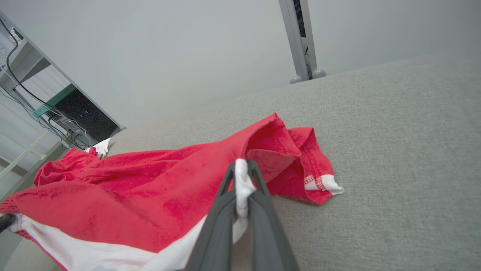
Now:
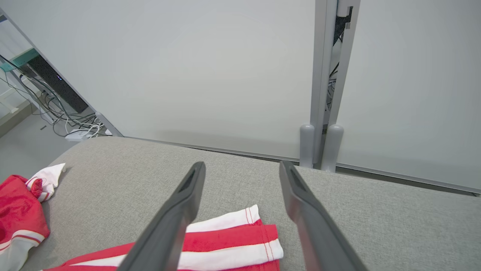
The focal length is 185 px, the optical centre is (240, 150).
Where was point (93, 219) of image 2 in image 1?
[143, 150]
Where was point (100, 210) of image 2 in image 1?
[146, 145]
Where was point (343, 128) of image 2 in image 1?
[324, 70]
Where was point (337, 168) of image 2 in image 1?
hidden
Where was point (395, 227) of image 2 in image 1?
[355, 74]
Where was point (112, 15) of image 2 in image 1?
[128, 31]
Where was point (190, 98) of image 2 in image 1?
[196, 84]
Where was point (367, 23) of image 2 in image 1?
out of view
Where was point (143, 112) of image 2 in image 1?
[159, 114]
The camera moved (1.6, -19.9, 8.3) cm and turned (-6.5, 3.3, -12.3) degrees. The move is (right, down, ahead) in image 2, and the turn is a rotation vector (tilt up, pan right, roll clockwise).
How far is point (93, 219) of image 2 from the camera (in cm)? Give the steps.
Same point in image 1: (143, 150)
Lens distortion: small
Without the rotation = (143, 150) rotated by (6.5, -3.3, 12.3) degrees = (132, 106)
Parallax in y = 106 − 219 = -113 px
Pixels from centre = 106 − 150 = -44 px
Depth = (focal length × move down − pixels from centre × move ahead) / parallax = (185 × (-19.9) − (-44) × 8.3) / (-113) = (-3681.5 − (-365.2)) / (-113) = -3316.3 / (-113) = 29.3 cm
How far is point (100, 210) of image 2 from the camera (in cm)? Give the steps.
Same point in image 1: (146, 145)
Lens distortion: small
Without the rotation = (146, 145) rotated by (6.5, -3.3, 12.3) degrees = (136, 101)
Parallax in y = 101 − 210 = -109 px
Pixels from centre = 101 − 150 = -49 px
Depth = (focal length × move down − pixels from centre × move ahead) / parallax = (185 × (-19.9) − (-49) × 8.3) / (-109) = (-3681.5 − (-406.7)) / (-109) = -3274.8 / (-109) = 30.0 cm
